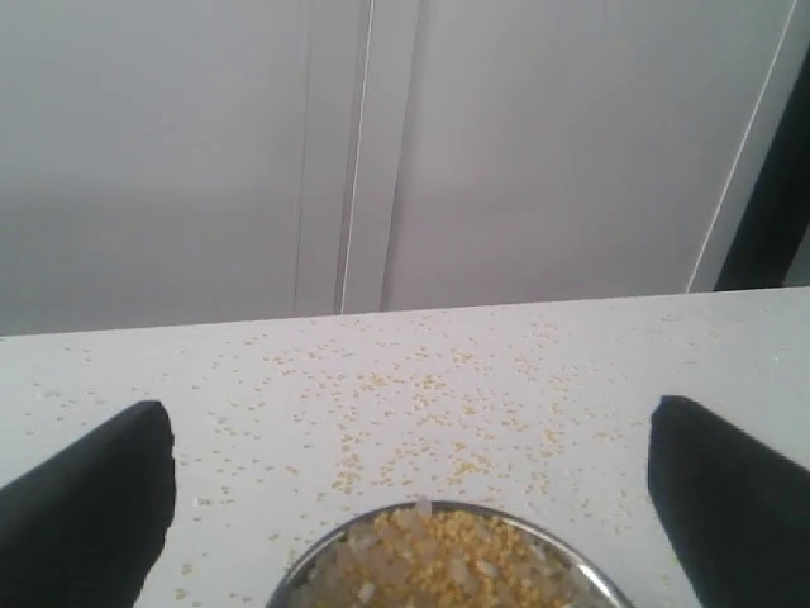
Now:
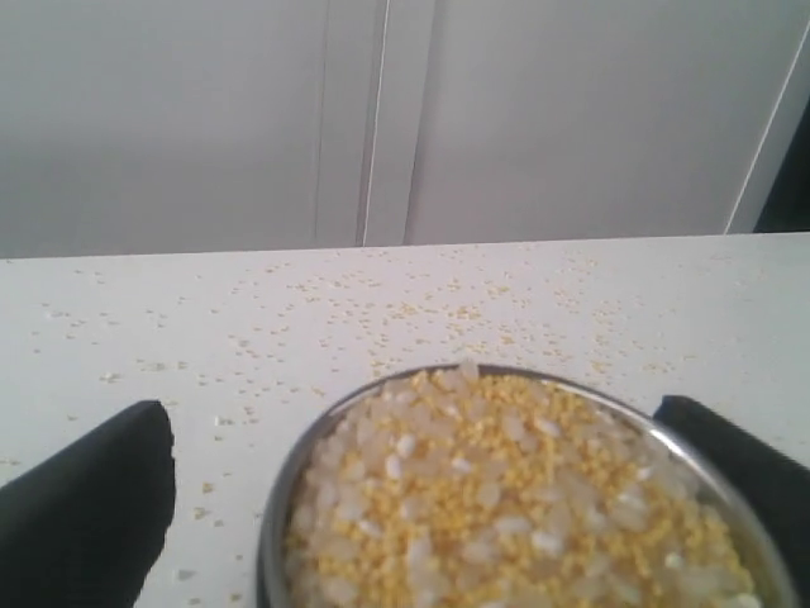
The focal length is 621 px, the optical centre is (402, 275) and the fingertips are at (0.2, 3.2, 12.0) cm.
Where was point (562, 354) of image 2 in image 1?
[519, 423]
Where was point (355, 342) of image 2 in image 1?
[326, 416]
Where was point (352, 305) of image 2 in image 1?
[325, 377]
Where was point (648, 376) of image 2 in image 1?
[597, 445]
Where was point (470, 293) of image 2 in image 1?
[436, 361]
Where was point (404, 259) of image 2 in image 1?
[375, 326]
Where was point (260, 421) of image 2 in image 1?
[236, 501]
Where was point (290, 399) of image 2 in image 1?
[264, 478]
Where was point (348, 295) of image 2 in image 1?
[322, 367]
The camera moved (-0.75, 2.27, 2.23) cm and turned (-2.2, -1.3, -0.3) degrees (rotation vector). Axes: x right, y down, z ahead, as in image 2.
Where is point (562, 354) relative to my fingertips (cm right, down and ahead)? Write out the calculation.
Same point in image 1: (519, 423)
Lens distortion: small
Without the rotation = (519, 423) rotated by (2.2, 1.3, 0.3) degrees = (532, 399)
Disparity in y = 399 − 354 = 45 px
Pixels from centre = 399 − 275 = 124 px
Depth = (focal length × move down − pixels from centre × move ahead) / disparity = (621 × 2.27 − 124 × 2.23) / 45 = (1409.67 − 276.52) / 45 = 1133.15 / 45 = 25.2 cm
Right of the camera = (x − centre x) × depth / focal length = (562 − 402) × 25.2 / 621 = 6.5 cm
Down from the camera = (y − centre y) × depth / focal length = (354 − 275) × 25.2 / 621 = 3.2 cm
From the fingertips = (right, down, depth) − fingertips = (6.5, 3.2, 25.2) − (0.2, 3.2, 12.0) = (6.3, 0.0, 13.2) cm
Is that point where the fingertips would close? no
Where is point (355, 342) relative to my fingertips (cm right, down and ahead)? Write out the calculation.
Same point in image 1: (326, 416)
Lens distortion: small
Without the rotation = (326, 416) rotated by (2.2, 1.3, 0.3) degrees = (340, 390)
Disparity in y = 390 − 342 = 48 px
Pixels from centre = 390 − 275 = 115 px
Depth = (focal length × move down − pixels from centre × move ahead) / disparity = (621 × 2.27 − 115 × 2.23) / 48 = (1409.67 − 256.45) / 48 = 1153.22 / 48 = 24.0 cm
Right of the camera = (x − centre x) × depth / focal length = (355 − 402) × 24.0 / 621 = -1.8 cm
Down from the camera = (y − centre y) × depth / focal length = (342 − 275) × 24.0 / 621 = 2.6 cm
From the fingertips = (right, down, depth) − fingertips = (-1.8, 2.6, 24.0) − (0.2, 3.2, 12.0) = (-2.0, -0.6, 12.0) cm
Is that point where the fingertips would close? no
